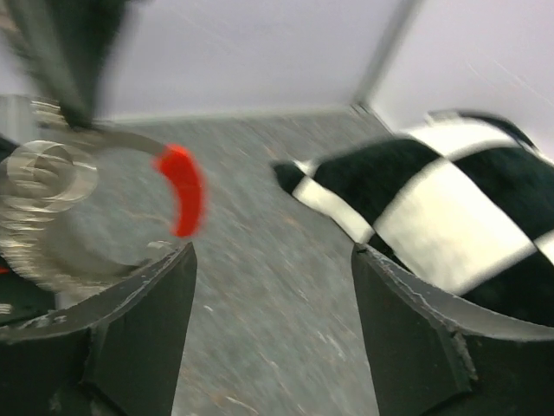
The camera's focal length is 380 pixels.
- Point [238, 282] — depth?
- 50.2 centimetres.
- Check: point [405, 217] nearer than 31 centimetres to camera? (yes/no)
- No.
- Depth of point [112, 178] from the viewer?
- 56.2 centimetres.
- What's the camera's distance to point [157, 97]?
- 72.6 centimetres.
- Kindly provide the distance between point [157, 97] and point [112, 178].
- 23.8 centimetres.
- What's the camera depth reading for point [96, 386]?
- 8.1 centimetres.
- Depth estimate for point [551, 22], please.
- 58.9 centimetres.
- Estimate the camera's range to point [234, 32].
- 69.3 centimetres.
